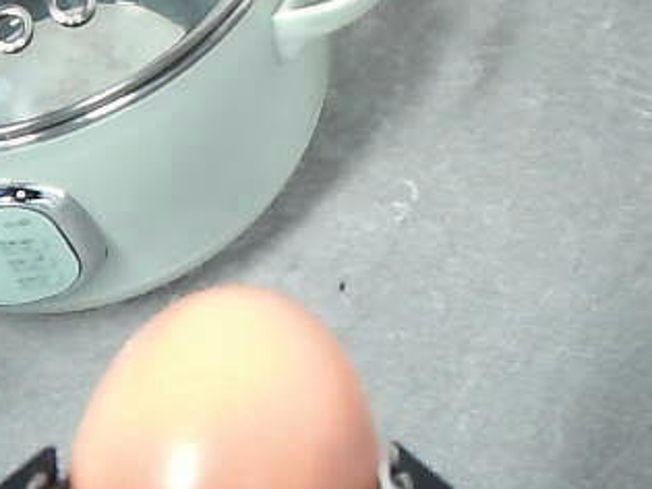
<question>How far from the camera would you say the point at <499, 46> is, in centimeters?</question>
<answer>Roughly 48.0 cm from the viewpoint.</answer>
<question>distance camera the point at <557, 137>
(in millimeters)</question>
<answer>The camera is 451 mm from the point at <557, 137>.</answer>
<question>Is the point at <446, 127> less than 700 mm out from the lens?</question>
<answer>yes</answer>
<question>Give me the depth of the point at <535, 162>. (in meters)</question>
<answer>0.445 m or so.</answer>
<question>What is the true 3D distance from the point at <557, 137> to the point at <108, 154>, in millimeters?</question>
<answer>My estimate is 228 mm.</answer>
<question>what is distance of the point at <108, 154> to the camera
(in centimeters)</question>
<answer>The point at <108, 154> sits about 31.2 cm away.</answer>
